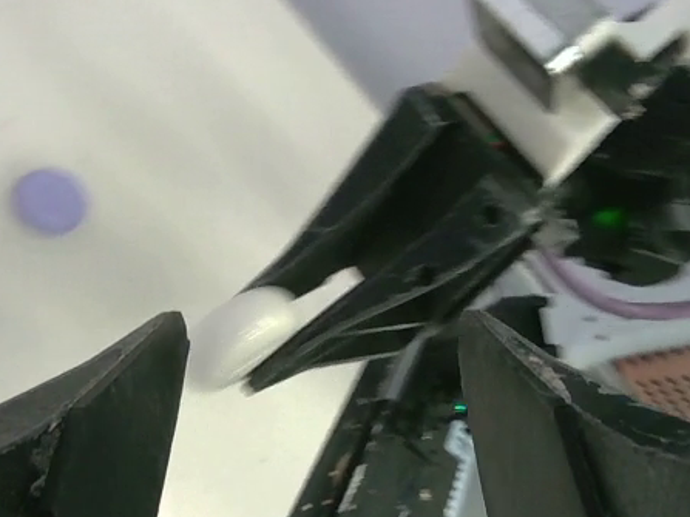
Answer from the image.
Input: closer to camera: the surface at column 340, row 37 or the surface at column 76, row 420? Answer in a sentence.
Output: Out of the surface at column 340, row 37 and the surface at column 76, row 420, closest to the camera is the surface at column 76, row 420.
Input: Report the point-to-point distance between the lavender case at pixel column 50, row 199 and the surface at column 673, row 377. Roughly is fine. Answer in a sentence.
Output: Between the lavender case at pixel column 50, row 199 and the surface at column 673, row 377, the distance is 34 inches.
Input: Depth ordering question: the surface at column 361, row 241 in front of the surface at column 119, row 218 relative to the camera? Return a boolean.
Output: true
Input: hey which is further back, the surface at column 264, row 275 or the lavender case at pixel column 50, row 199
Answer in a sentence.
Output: From the camera's viewpoint, the farther of the surface at column 264, row 275 and the lavender case at pixel column 50, row 199 is the lavender case at pixel column 50, row 199.
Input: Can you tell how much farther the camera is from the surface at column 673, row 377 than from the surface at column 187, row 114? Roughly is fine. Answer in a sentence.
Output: The surface at column 673, row 377 is farther from the camera than the surface at column 187, row 114 by 13 inches.
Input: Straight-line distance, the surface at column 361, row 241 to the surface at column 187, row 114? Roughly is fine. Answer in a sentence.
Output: The real-world distance between the surface at column 361, row 241 and the surface at column 187, row 114 is approximately 14 inches.
